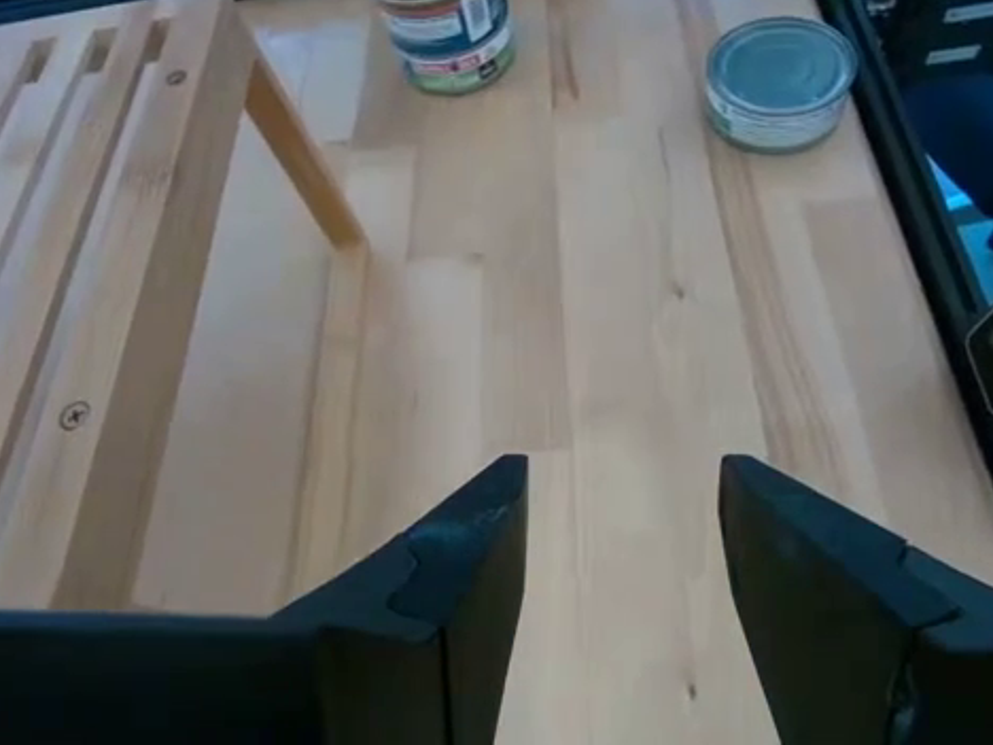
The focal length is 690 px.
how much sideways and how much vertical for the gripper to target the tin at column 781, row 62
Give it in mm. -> To aim the arm at the tin at column 781, row 62, jog it 131 millimetres to the right and 88 millimetres up.
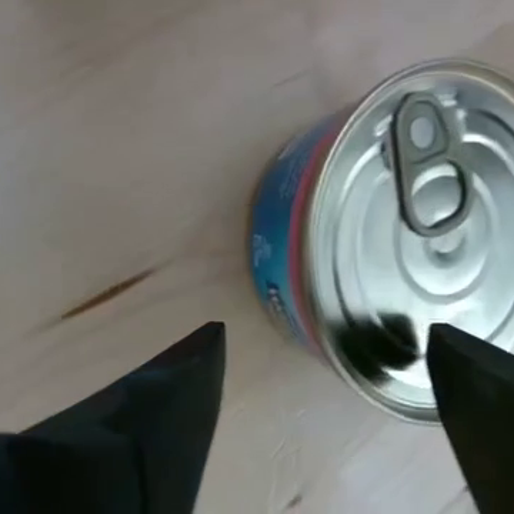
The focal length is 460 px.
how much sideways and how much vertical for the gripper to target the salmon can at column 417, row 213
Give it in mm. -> To aim the arm at the salmon can at column 417, row 213, jog it 32 millimetres to the right and 23 millimetres up.
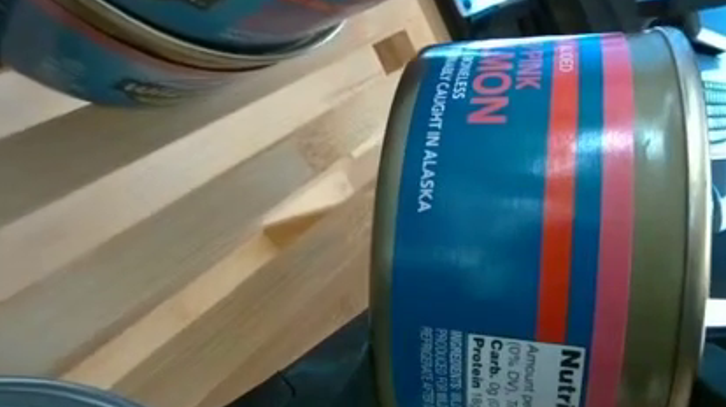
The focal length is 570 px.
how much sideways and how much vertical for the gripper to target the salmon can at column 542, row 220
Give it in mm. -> To aim the arm at the salmon can at column 542, row 220, jog it 3 millimetres to the right and 32 millimetres up.
